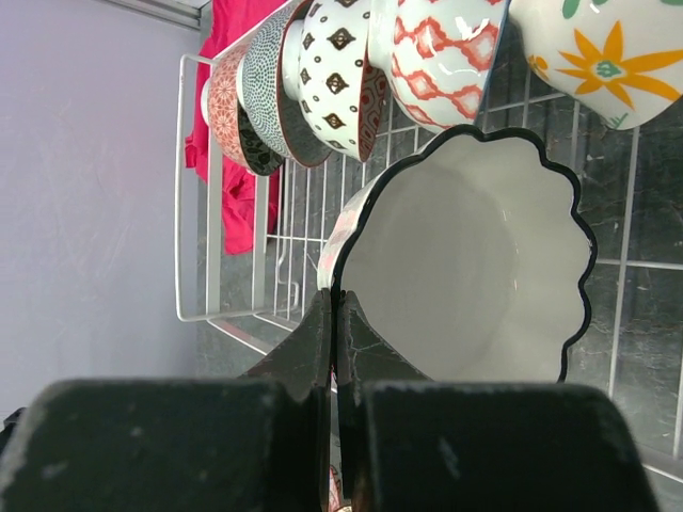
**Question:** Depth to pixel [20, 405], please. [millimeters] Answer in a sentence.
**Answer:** Pixel [20, 405] sits about 674 millimeters away.

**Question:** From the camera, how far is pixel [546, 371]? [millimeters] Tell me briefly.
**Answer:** 207 millimeters.

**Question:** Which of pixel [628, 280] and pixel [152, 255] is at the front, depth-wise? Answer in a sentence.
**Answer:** Pixel [628, 280] is nearer the lens.

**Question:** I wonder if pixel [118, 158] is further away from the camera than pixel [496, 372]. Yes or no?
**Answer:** yes

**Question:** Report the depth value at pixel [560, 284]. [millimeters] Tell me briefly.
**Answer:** Looks like 209 millimeters.

